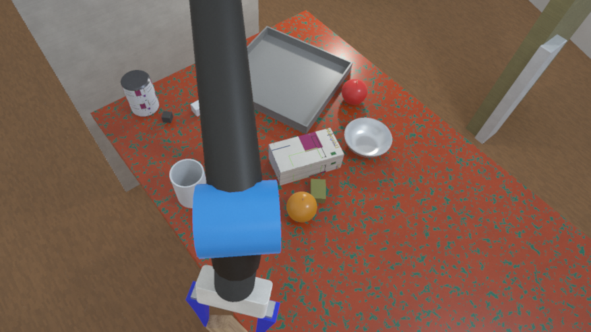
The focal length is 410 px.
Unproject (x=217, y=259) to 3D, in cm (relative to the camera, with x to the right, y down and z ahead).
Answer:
(-7.2, 8.6, 37.2)

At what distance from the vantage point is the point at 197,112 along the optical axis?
1.119 metres

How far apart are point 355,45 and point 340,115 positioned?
1.609m

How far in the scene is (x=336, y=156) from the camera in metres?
1.010

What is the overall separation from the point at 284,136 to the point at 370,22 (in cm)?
194.7

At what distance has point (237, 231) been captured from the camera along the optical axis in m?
0.324

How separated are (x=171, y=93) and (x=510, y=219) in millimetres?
971

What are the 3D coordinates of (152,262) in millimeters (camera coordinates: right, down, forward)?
(-625, 421, 1773)

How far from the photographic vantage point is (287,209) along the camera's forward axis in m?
0.951

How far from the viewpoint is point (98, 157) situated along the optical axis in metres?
2.048

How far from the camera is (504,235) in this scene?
989 millimetres

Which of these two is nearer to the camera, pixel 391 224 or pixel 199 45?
pixel 199 45

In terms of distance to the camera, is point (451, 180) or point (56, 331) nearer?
point (451, 180)

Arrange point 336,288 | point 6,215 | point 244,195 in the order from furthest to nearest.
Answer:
point 6,215 > point 336,288 > point 244,195

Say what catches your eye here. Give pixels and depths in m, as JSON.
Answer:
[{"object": "block", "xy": [318, 190], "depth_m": 1.000}, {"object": "bowl", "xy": [367, 137], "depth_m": 1.123}, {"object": "can", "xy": [140, 93], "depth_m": 1.043}, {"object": "mug", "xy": [186, 177], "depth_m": 0.993}]

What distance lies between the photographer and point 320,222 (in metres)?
0.979

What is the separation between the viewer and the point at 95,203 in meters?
1.908

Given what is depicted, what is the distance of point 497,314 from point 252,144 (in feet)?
2.598
